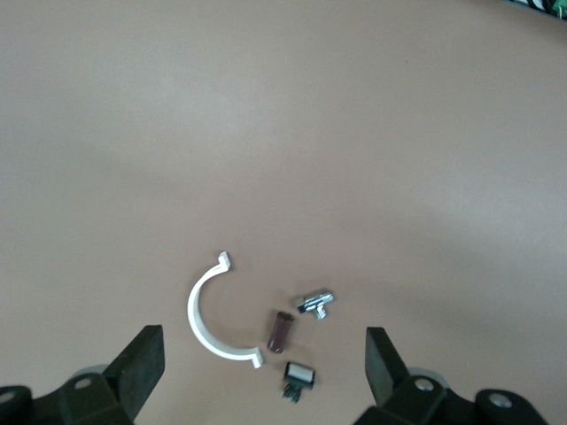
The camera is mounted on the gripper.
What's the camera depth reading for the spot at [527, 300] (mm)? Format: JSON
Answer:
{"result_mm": 531}
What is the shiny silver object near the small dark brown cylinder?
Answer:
It is a small T-shaped metal fitting.
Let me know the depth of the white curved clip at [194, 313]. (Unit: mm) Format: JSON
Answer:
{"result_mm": 570}
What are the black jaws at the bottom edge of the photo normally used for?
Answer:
They are used for gripping and picking up objects.
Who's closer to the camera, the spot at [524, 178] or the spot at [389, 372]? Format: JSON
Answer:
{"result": "spot at [389, 372]"}
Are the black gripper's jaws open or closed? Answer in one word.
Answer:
Open
